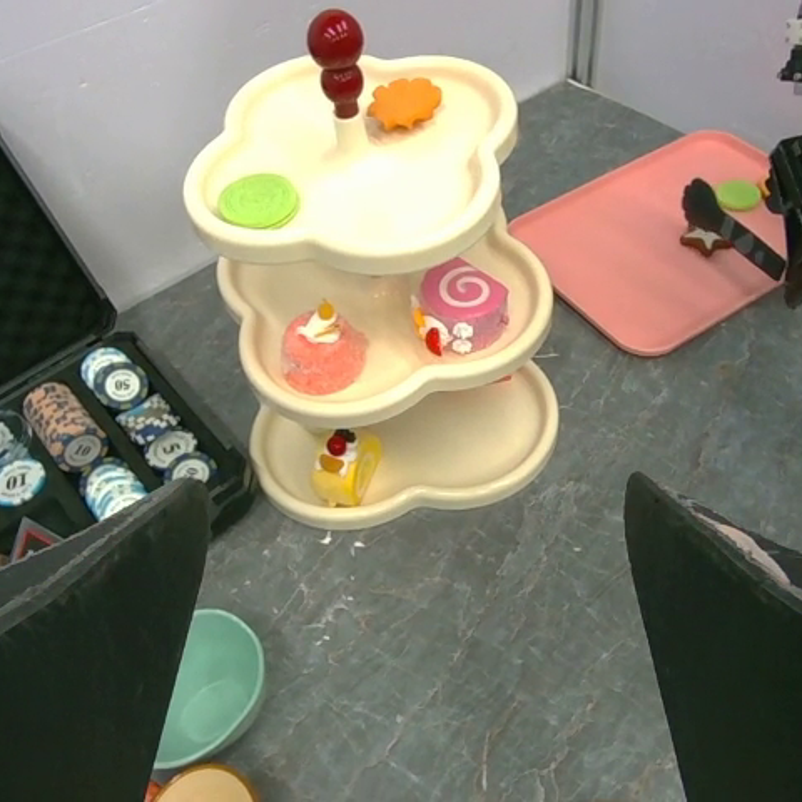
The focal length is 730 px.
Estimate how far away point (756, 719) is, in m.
0.091
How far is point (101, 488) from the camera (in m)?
0.528
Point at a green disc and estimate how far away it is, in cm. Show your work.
Pixel: (261, 196)
Opposite edges: (219, 201), (298, 201)
Size in pixels = 298 - 219 = 79 px
Actual size ≈ 4.4 cm
Depth = focal length * actual size / size in pixels = 730 * 4.4 / 79 = 40.7 cm
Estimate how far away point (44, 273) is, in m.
0.595
